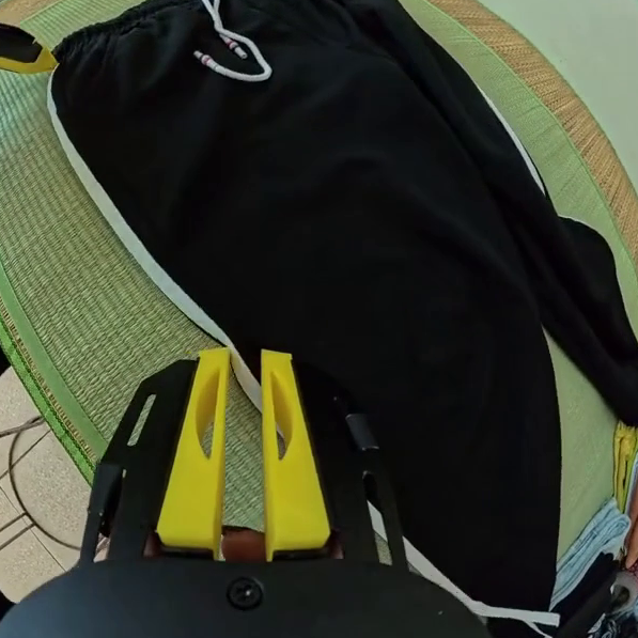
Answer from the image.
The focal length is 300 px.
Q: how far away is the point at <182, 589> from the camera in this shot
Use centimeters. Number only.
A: 3.4
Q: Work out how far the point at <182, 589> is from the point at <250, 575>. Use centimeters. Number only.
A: 1.3
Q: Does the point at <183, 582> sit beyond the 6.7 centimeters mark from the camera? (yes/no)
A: no
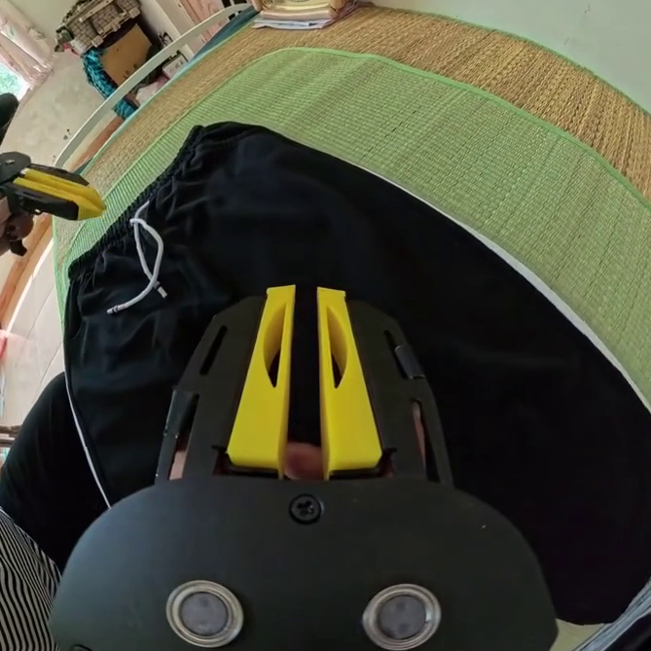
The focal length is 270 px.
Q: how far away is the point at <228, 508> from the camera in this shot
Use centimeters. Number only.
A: 4.6
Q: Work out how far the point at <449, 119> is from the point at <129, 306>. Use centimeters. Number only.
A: 43.5
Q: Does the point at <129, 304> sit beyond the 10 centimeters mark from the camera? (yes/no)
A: yes
